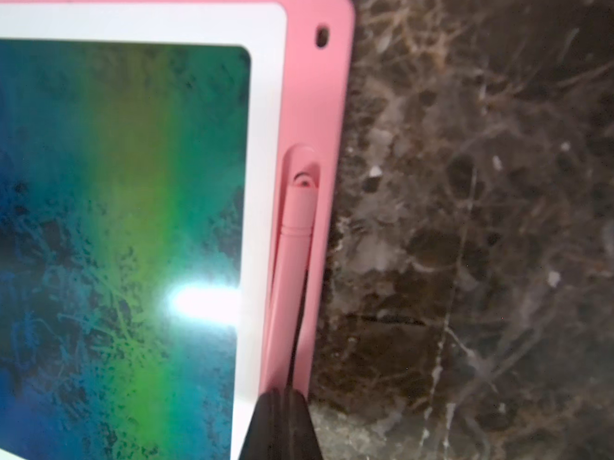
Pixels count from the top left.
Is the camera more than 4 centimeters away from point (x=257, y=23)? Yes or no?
yes

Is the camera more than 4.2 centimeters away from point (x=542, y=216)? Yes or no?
yes

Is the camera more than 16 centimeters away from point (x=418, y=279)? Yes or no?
no

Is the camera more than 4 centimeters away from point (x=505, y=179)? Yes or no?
yes

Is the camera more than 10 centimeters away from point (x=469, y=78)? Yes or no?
no

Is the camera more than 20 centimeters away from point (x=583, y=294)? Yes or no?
no

